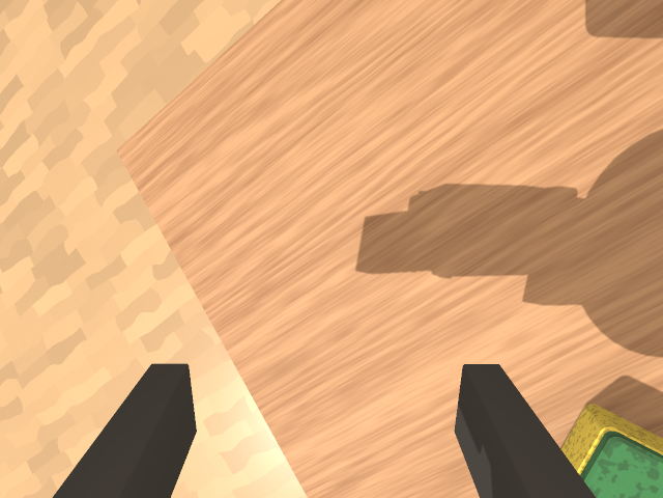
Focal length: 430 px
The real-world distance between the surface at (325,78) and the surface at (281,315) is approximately 10.6cm.
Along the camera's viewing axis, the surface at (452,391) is 17.0cm out.
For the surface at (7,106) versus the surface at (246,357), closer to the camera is the surface at (246,357).
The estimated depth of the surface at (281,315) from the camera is 19.2cm.
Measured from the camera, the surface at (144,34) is 21.2cm away.
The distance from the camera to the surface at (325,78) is 18.3cm.
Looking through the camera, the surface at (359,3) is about 17.8cm away.
